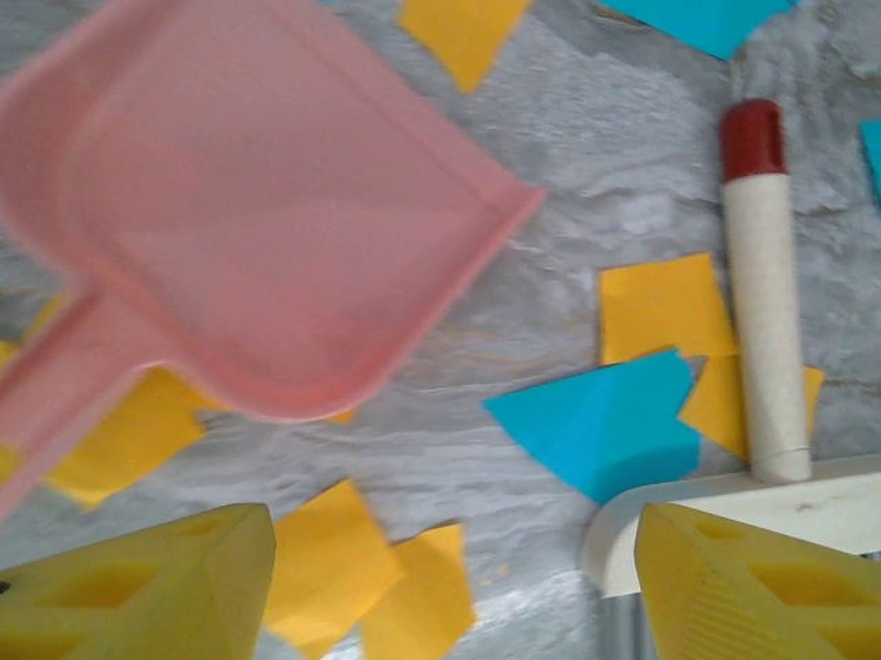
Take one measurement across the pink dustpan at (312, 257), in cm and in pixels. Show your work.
True span ≈ 13.9 cm
Edges: (43, 257), (490, 257)
Apparent span = 490 − 43 = 447 px
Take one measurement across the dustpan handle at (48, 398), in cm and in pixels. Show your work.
True span ≈ 2.6 cm
Edges: (11, 363), (84, 432)
Apparent span = √((84 − 11)² + (432 − 363)²) = 100 px
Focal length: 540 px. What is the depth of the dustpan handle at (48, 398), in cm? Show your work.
Distance = focal length × true span ÷ apparent span = 540 × 2.6 ÷ 100 = 14.0 cm
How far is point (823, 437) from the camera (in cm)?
22.3
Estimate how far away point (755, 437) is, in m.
0.21
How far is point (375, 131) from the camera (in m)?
0.20
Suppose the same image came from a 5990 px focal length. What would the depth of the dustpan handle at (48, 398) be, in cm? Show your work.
Distance = focal length × true span ÷ apparent span = 5990 × 2.6 ÷ 100 = 155.7 cm
